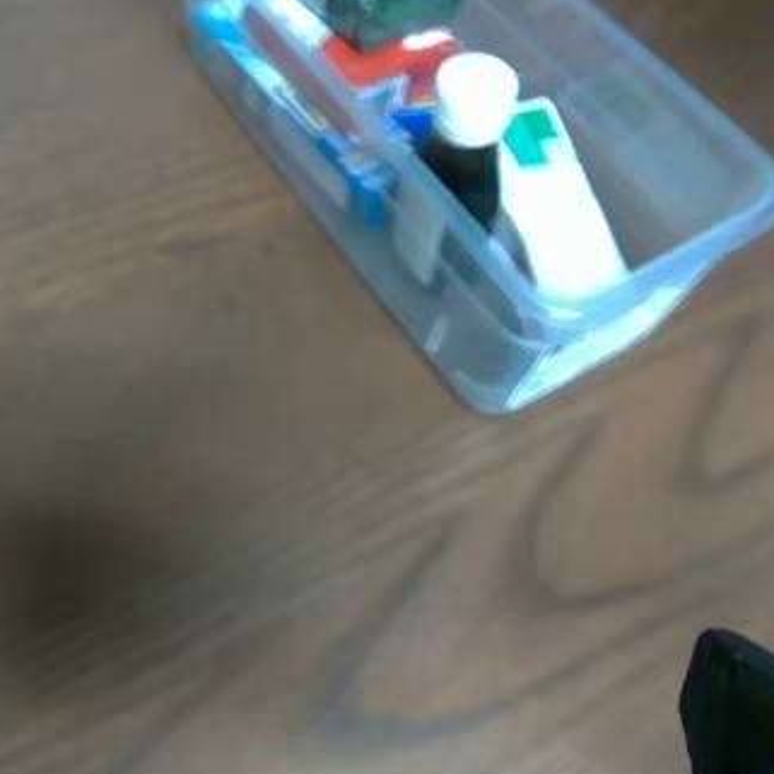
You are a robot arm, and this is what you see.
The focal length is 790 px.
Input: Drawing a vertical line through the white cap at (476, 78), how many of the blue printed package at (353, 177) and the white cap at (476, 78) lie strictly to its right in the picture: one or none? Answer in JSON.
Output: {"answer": "none"}
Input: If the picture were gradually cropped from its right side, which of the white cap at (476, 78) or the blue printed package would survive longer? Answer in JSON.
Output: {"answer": "the blue printed package"}
